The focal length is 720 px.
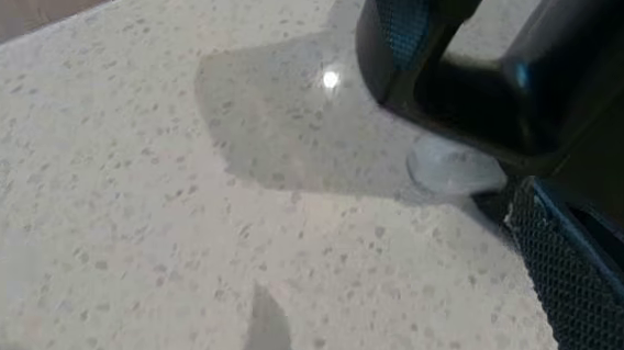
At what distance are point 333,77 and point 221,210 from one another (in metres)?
0.074

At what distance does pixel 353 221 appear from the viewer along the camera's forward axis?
260mm

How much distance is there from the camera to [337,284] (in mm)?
246

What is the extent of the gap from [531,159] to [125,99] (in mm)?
146

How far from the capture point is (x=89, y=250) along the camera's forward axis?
0.240m

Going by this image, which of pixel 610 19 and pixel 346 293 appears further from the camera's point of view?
pixel 346 293

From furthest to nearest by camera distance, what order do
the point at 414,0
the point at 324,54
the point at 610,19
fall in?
1. the point at 324,54
2. the point at 610,19
3. the point at 414,0

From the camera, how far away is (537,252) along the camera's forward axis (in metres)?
0.117

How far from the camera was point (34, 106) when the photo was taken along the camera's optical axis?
264 mm

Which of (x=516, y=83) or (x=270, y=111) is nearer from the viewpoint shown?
(x=516, y=83)

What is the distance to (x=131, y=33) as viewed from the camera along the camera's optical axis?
28.8 centimetres

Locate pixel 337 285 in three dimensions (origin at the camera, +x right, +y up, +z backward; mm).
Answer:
(8, -38, -246)

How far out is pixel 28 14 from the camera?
4.588 feet

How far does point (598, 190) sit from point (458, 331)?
0.061 m

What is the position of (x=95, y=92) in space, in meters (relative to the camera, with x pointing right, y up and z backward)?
(-0.085, 0.032, -0.271)

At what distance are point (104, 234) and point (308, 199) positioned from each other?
74 mm

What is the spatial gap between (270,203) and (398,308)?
5.7cm

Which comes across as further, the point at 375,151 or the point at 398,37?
the point at 375,151

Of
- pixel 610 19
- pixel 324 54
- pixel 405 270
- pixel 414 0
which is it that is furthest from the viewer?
pixel 324 54

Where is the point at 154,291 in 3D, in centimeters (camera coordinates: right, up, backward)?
(-5.4, -4.0, -23.6)

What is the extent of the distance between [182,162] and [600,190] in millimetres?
136

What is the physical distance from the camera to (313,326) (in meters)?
0.237

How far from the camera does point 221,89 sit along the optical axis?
0.280 metres
